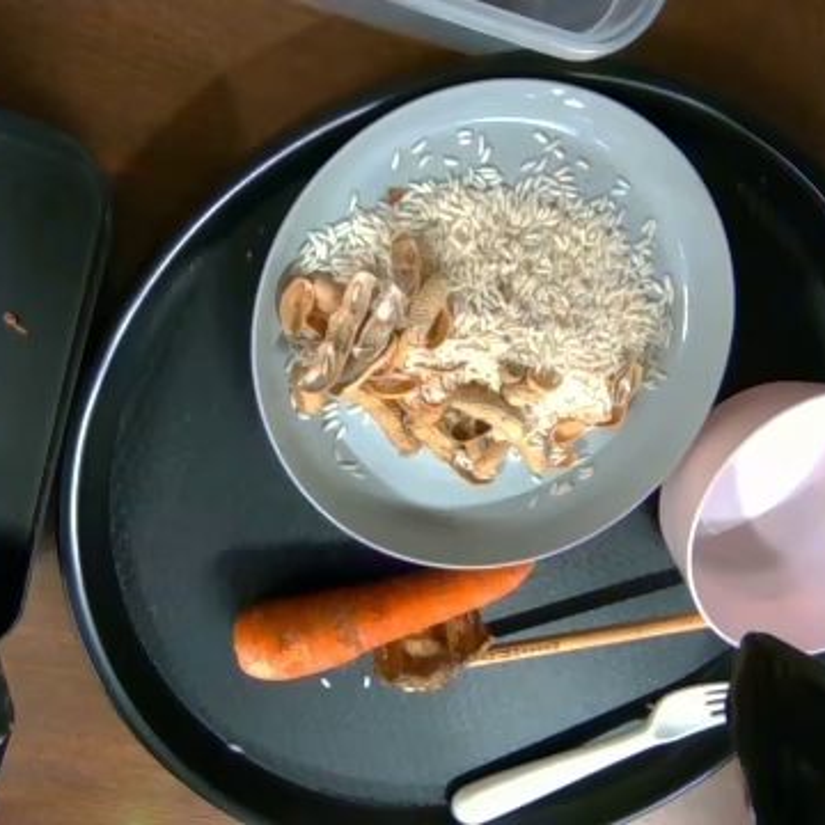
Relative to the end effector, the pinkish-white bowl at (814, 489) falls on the right.
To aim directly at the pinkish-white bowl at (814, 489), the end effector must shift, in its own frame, down.
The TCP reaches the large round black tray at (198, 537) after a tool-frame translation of 7 centimeters to the left, 11 centimeters down and 18 centimeters forward.
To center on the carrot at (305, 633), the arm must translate left.
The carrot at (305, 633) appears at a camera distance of 30 centimeters.
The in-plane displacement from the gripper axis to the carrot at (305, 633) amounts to 3 centimeters to the left and 14 centimeters down.
